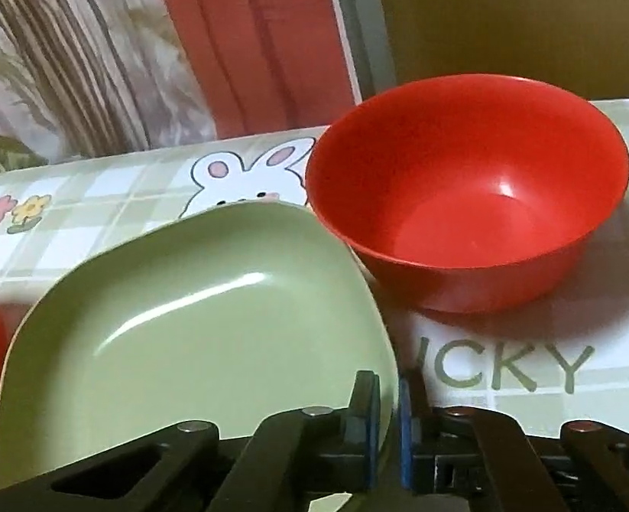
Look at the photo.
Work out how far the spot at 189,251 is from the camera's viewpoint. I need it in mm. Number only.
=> 211
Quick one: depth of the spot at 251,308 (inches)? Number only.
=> 7.9
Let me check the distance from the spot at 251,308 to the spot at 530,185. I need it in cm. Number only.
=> 12.9
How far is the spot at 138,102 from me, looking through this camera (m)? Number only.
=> 0.408
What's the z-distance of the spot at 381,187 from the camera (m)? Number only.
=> 0.246
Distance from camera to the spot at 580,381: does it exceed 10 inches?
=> nope
